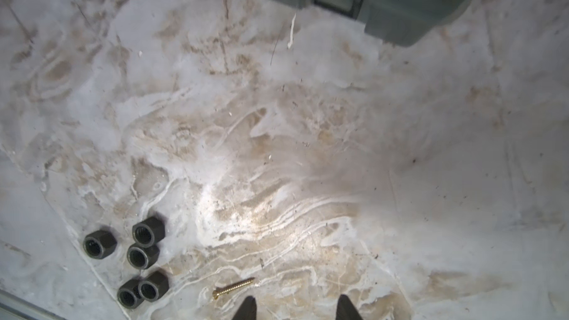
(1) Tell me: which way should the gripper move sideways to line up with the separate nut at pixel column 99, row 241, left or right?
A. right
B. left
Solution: B
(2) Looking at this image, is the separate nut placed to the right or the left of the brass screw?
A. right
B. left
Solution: B
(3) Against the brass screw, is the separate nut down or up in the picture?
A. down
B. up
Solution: B
